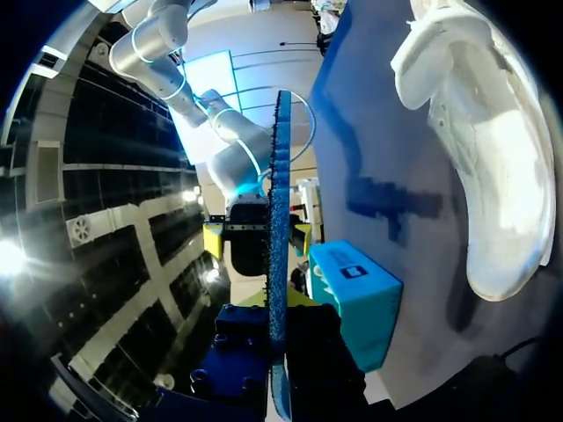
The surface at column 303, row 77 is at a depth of 1.6 m.
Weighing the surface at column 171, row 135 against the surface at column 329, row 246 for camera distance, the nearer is the surface at column 329, row 246.
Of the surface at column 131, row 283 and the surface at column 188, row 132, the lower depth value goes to the surface at column 188, row 132.
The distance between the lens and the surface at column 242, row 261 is 0.3 m.
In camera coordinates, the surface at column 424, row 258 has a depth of 0.2 m.
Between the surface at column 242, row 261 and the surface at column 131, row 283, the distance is 4.6 m.
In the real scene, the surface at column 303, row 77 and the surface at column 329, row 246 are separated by 1.9 m, point to point.
